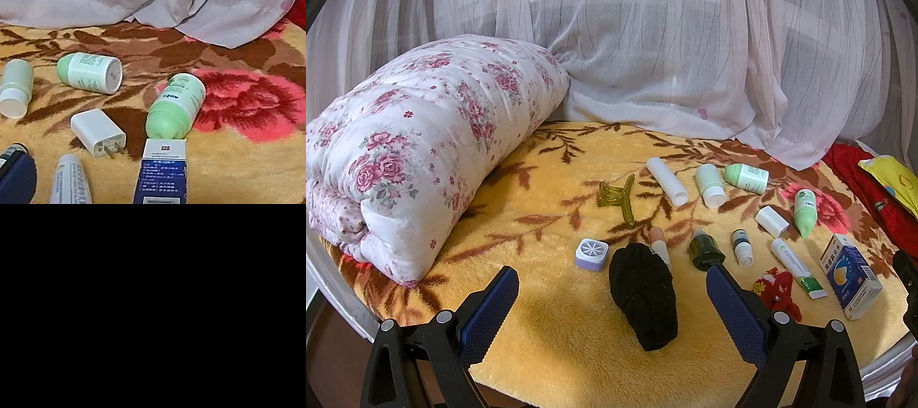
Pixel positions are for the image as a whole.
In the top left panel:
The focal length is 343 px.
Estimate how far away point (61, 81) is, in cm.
44.2
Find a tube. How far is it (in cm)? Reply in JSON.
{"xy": [72, 199], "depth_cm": 23.2}
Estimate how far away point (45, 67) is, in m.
0.491
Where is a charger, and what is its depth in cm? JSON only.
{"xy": [98, 132], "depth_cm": 33.6}
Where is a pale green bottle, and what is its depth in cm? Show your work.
Location: (176, 106)
Edge pixels: (155, 100), (195, 118)
Size in pixels = sqrt((195 - 155)^2 + (118 - 100)^2) = 44 px
Physical size: about 4.6 cm
Distance = focal length * physical size / size in pixels = 343 * 4.6 / 44 = 35.9 cm
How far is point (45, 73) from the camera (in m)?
0.473
